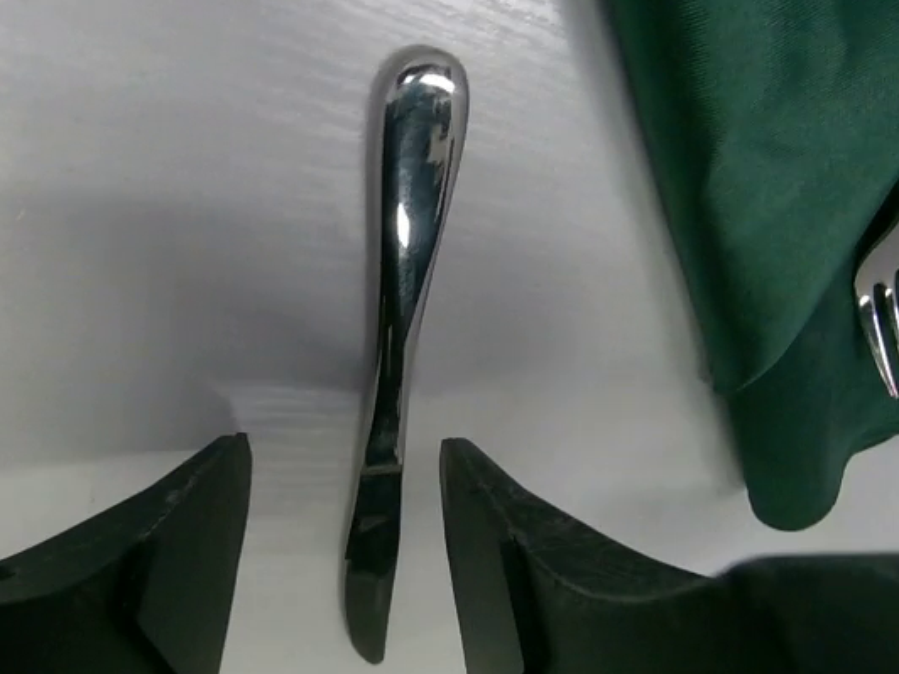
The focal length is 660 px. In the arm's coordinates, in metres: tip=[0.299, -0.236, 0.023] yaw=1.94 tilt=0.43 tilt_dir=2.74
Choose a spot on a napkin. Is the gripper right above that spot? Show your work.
Napkin: pixel (764, 70)
Where the gripper would land: (328, 417)
Offset right in the picture ≈ 0.079 m
Offset up in the picture ≈ 0.077 m
Picture right, in the arm's axes = (cos(yaw), sin(yaw)) = (cos(1.94), sin(1.94)) = (-0.361, 0.933)
Picture up, in the arm's axes = (-sin(yaw), cos(yaw)) = (-0.933, -0.361)
Move = offset right × picture right + offset up × picture up = 0.079 × (-0.361, 0.933) + 0.077 × (-0.933, -0.361) = (-0.100, 0.046) m
Target = tip + move = (0.299, -0.236) + (-0.100, 0.046) = (0.199, -0.190) m
Distance to move = √((-0.100)² + 0.046²) = 0.110 m
Lined up (within 0.02 m)? 0.110 ≥ 0.02, so no
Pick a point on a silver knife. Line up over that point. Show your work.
Silver knife: pixel (426, 98)
Where the gripper would land: (328, 417)
Offset right in the picture ≈ 0.021 m
Offset up in the picture ≈ 0.072 m
Picture right, in the arm's axes = (cos(yaw), sin(yaw)) = (cos(1.94), sin(1.94)) = (-0.361, 0.933)
Picture up, in the arm's axes = (-sin(yaw), cos(yaw)) = (-0.933, -0.361)
Move = offset right × picture right + offset up × picture up = 0.021 × (-0.361, 0.933) + 0.072 × (-0.933, -0.361) = (-0.075, -0.006) m
Target = tip + move = (0.299, -0.236) + (-0.075, -0.006) = (0.224, -0.242) m
Distance to move = √((-0.075)² + (-0.006)²) = 0.075 m
Already lined up (within 0.02 m)? 0.075 ≥ 0.02, so no
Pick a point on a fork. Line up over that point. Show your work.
Fork: pixel (881, 276)
Where the gripper would land: (328, 417)
Offset right in the picture ≈ 0.155 m
Offset up in the picture ≈ 0.021 m
Picture right, in the arm's axes = (cos(yaw), sin(yaw)) = (cos(1.94), sin(1.94)) = (-0.361, 0.933)
Picture up, in the arm's axes = (-sin(yaw), cos(yaw)) = (-0.933, -0.361)
Move = offset right × picture right + offset up × picture up = 0.155 × (-0.361, 0.933) + 0.021 × (-0.933, -0.361) = (-0.076, 0.137) m
Target = tip + move = (0.299, -0.236) + (-0.076, 0.137) = (0.223, -0.099) m
Distance to move = √((-0.076)² + 0.137²) = 0.157 m
Already lined up (within 0.02 m)? 0.157 ≥ 0.02, so no
